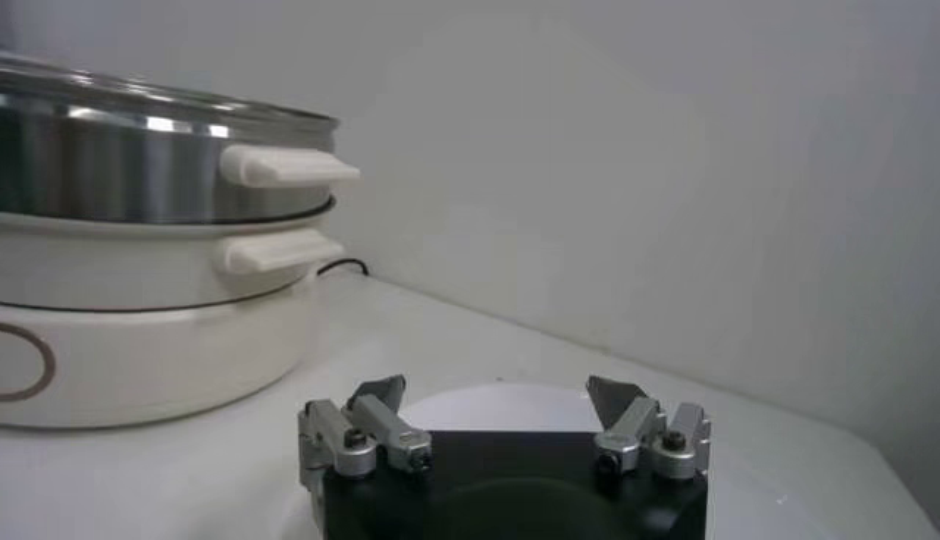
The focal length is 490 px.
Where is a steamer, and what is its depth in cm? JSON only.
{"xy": [134, 154], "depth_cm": 27.2}
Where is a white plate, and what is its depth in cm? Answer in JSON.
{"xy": [485, 404], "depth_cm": 39.5}
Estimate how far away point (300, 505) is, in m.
0.292
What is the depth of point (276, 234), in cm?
34.6
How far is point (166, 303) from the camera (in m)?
0.310
